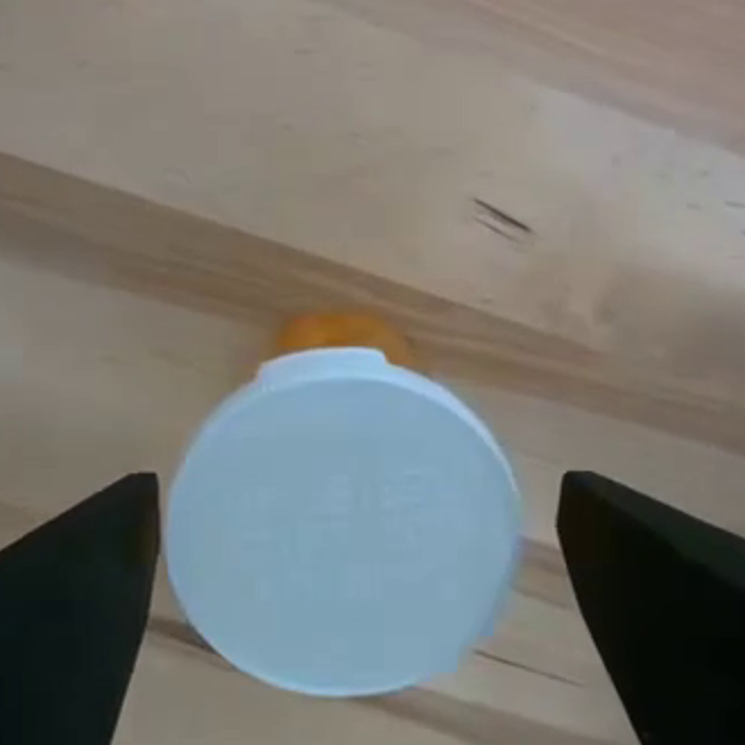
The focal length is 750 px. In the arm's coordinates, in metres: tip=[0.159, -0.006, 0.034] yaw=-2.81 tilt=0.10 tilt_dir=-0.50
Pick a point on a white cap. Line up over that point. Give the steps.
White cap: pixel (343, 524)
Going straight down, the gripper lands at: (380, 514)
Gap right in the picture ≈ -0.005 m
Gap up in the picture ≈ 0.007 m
Picture right, in the arm's axes = (cos(yaw), sin(yaw)) = (cos(-2.81), sin(-2.81)) = (-0.946, -0.326)
Picture up, in the arm's axes = (-sin(yaw), cos(yaw)) = (0.326, -0.946)
Move = gap right * picture right + gap up * picture up = -0.005 * (-0.946, -0.326) + 0.007 * (0.326, -0.946) = (0.007, -0.005) m
Target = tip + move = (0.159, -0.006) + (0.007, -0.005) = (0.166, -0.011) m
Distance to move = sqrt(0.007^2 + (-0.005)^2) = 0.009 m
Already lined up (within 0.02 m)? 0.009 < 0.02, so yes
